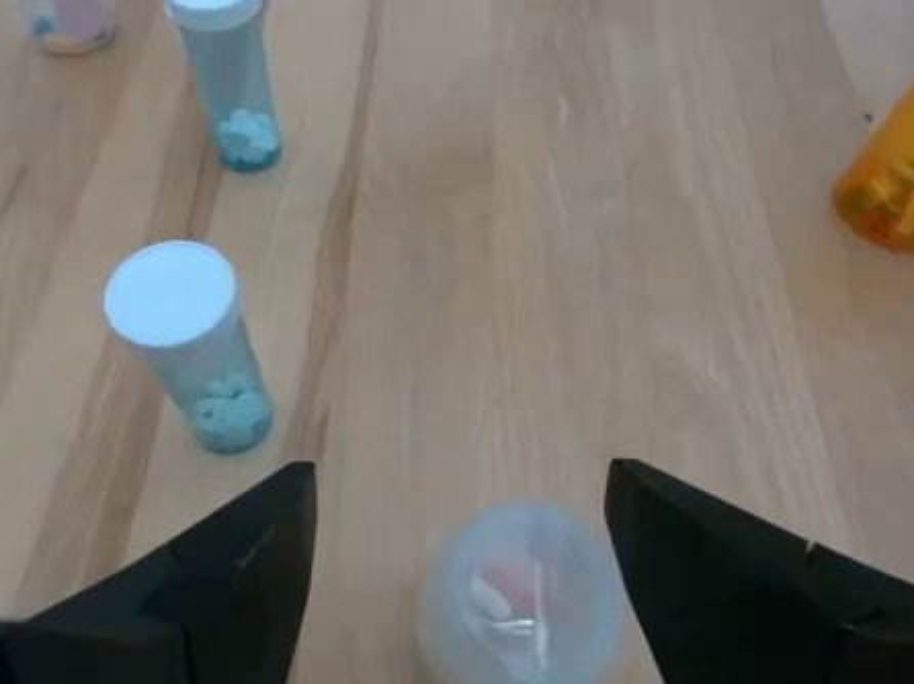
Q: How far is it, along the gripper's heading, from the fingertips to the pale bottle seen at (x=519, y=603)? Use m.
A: That'd be 0.034 meters.
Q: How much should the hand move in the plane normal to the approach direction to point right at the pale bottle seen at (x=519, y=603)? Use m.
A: It's 0.019 meters to the right and 0.053 meters down.
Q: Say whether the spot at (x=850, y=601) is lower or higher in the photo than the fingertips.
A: In the photo, the spot at (x=850, y=601) appears lower than the fingertips.
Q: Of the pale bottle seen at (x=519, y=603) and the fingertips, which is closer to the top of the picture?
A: The fingertips are nearer the top of the picture than the pale bottle seen at (x=519, y=603).
